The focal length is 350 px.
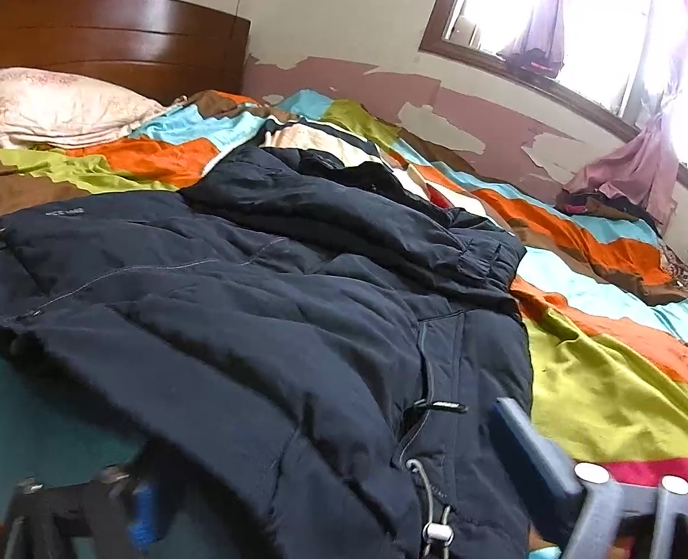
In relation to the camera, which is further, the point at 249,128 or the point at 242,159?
the point at 249,128

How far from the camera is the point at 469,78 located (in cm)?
115.4

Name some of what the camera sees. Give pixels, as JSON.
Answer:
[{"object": "bright window", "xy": [608, 10]}, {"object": "pale floral pillow", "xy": [55, 112]}, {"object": "curved wooden headboard", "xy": [99, 39]}]

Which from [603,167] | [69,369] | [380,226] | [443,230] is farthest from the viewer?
[603,167]

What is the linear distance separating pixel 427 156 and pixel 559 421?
41.15 inches

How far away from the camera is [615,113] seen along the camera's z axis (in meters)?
0.942

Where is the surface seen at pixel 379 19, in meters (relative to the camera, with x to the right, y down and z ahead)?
(0.145, -1.157, 1.191)

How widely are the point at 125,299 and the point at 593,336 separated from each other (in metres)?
0.493

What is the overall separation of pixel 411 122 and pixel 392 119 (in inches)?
3.24

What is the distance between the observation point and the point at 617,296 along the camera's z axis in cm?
60.6

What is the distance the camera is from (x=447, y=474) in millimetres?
157

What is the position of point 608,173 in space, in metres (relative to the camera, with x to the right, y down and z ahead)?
(1.022, -0.437, 0.996)

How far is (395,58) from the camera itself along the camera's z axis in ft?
4.076

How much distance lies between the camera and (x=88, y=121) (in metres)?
0.601

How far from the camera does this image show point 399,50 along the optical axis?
1.219 m

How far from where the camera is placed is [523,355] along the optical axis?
11.51 inches

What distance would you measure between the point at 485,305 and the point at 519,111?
3.822ft

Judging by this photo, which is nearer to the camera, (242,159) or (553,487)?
(553,487)
